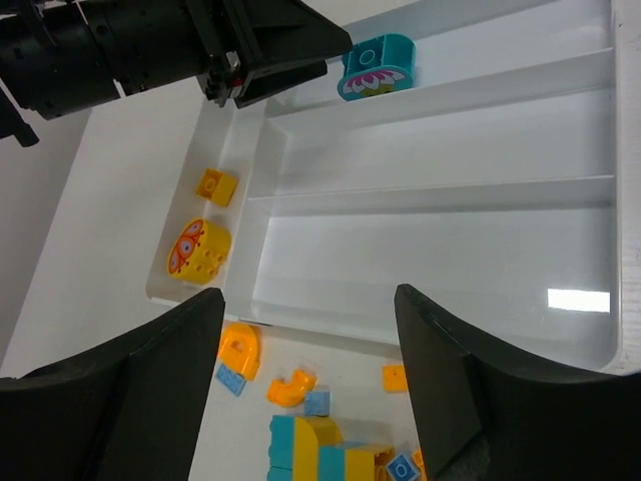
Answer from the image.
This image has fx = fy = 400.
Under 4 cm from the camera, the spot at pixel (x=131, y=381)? no
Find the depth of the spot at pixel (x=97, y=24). 22.0 cm
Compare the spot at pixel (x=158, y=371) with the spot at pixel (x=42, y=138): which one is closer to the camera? the spot at pixel (x=158, y=371)
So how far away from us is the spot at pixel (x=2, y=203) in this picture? 65.2 cm
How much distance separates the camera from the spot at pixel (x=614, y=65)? 23.1 cm
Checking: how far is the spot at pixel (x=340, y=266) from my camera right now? 31.2 cm
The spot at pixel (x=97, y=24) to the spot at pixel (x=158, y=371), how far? 21.9 cm
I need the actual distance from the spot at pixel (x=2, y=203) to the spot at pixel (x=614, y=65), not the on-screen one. 82.2 cm
